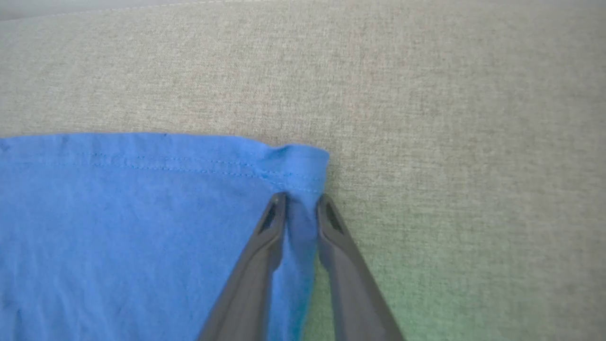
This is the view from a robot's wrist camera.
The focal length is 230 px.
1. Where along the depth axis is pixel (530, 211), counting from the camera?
104 millimetres.
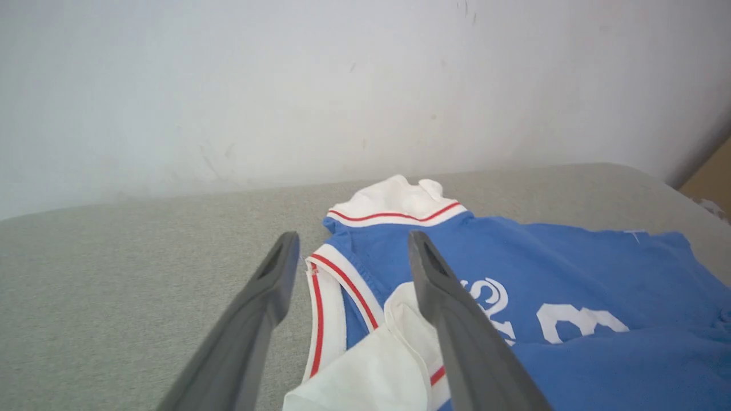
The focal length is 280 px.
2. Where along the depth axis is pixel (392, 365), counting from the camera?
187 millimetres.
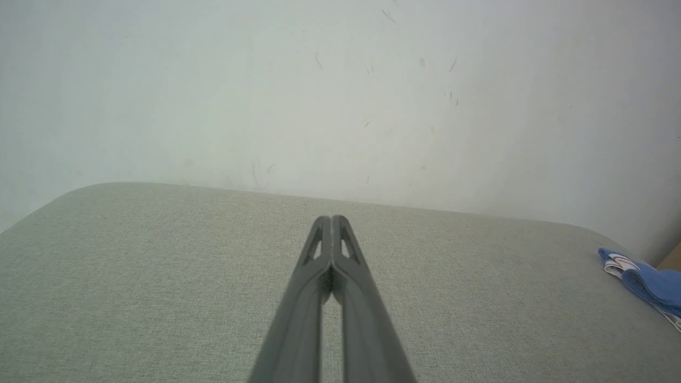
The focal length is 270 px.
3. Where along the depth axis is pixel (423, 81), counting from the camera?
547 millimetres.
